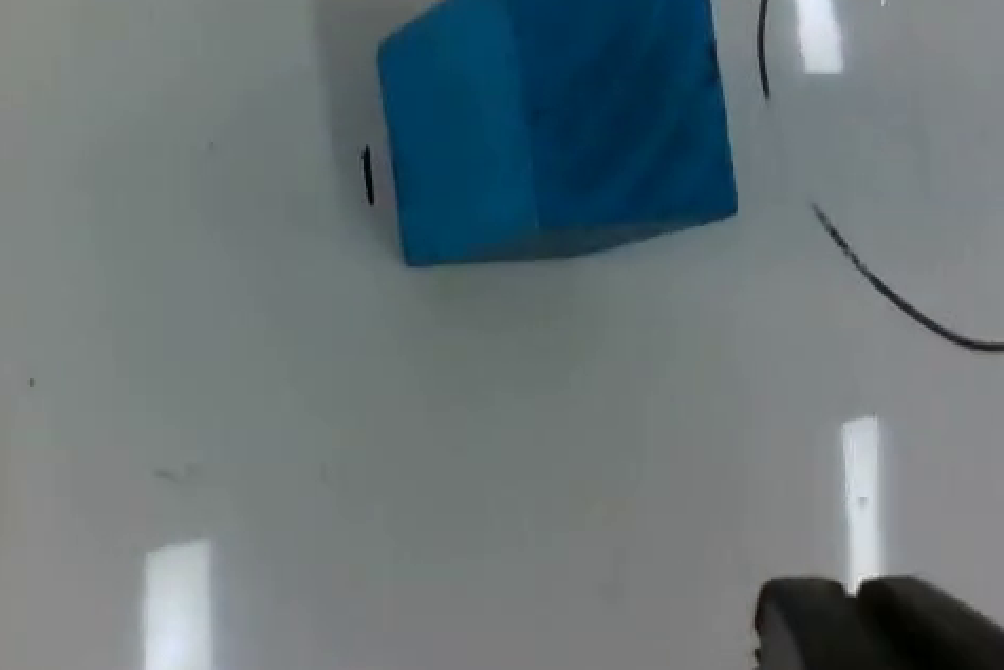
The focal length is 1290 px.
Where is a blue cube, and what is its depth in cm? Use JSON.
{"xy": [554, 108], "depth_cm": 24.3}
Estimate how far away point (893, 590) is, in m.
0.113
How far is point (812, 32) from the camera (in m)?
0.350
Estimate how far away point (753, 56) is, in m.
0.339
